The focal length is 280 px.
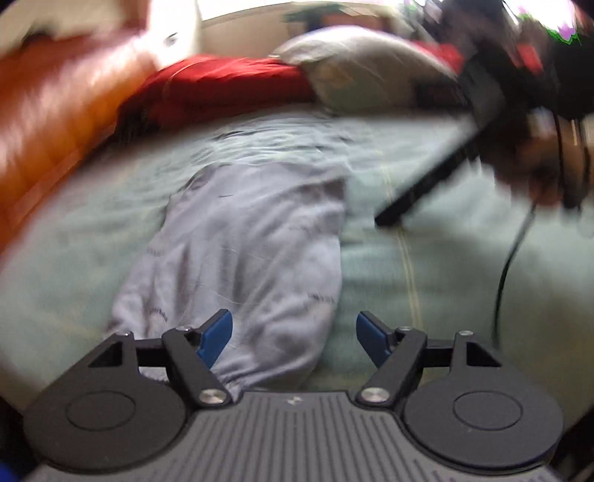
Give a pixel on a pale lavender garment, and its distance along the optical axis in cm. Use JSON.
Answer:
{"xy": [253, 237], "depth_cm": 23.8}

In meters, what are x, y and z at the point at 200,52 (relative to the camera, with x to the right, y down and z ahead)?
(-0.797, -1.697, 1.821)

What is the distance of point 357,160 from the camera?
14.45 inches

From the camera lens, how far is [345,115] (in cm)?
55.2

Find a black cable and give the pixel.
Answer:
[500,287]

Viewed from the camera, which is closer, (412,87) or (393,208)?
(393,208)

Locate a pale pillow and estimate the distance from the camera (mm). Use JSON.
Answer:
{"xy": [364, 74], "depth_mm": 553}

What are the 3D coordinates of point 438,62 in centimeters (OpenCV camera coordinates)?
(38.9, -50.5, 54.2)

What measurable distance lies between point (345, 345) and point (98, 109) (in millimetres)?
1092

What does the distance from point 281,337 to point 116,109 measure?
44.20 inches

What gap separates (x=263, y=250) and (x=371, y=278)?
0.294 ft

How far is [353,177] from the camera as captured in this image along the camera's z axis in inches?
12.81

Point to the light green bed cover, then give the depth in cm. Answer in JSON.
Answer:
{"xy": [464, 282], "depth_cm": 18.9}

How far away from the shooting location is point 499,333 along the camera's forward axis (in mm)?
151

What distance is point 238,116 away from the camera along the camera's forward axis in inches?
26.46

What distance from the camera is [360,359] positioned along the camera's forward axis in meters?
0.162

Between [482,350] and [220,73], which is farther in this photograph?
[220,73]

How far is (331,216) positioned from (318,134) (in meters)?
0.269

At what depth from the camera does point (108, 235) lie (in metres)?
0.310

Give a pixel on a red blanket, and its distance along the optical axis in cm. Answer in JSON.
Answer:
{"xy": [223, 85], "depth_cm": 67.0}

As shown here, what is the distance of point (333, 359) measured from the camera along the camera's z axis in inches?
6.49

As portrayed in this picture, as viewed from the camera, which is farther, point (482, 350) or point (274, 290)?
point (274, 290)
